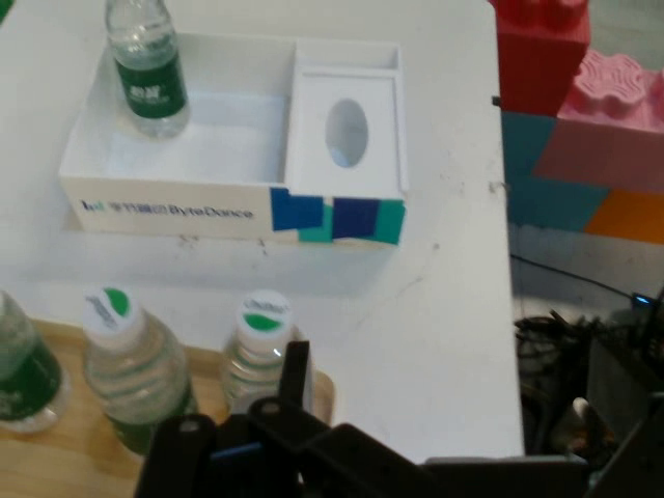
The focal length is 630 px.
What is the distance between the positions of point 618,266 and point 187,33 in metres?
1.048

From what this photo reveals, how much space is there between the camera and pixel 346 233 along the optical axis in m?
0.586

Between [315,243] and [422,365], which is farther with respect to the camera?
[315,243]

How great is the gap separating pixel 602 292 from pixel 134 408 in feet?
3.720

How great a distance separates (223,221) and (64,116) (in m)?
0.244

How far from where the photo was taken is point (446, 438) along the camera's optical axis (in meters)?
0.498

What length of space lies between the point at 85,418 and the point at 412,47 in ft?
1.800

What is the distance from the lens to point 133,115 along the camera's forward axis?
2.108 ft

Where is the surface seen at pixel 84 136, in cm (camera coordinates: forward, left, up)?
(57.8, 22.6, 10.3)

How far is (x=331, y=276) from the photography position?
1.902ft

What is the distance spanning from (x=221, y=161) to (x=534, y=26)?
563 millimetres

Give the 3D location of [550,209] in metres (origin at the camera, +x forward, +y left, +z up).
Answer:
(1.289, -0.446, 0.081)

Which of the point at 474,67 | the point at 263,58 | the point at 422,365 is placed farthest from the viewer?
the point at 474,67

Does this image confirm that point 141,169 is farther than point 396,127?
Yes

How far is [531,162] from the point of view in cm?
117.0

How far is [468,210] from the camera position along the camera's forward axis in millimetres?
629

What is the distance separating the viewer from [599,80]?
1055 mm

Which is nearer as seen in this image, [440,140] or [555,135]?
[440,140]

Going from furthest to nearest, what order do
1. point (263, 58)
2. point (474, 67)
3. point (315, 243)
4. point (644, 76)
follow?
1. point (644, 76)
2. point (474, 67)
3. point (263, 58)
4. point (315, 243)

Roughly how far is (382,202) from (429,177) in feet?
0.420

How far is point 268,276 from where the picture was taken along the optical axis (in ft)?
1.894

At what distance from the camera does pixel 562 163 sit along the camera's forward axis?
1.158 m

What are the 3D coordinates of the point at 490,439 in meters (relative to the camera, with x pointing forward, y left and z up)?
(0.500, -0.125, -0.151)
